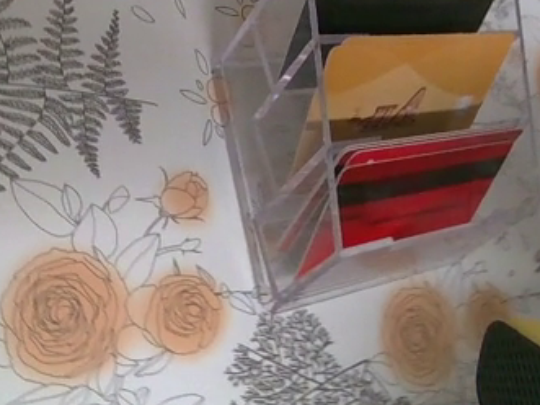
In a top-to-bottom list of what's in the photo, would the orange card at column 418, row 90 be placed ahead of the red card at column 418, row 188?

yes

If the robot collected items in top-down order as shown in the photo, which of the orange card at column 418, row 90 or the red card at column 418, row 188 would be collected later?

the red card

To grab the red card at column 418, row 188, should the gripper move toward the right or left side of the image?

right

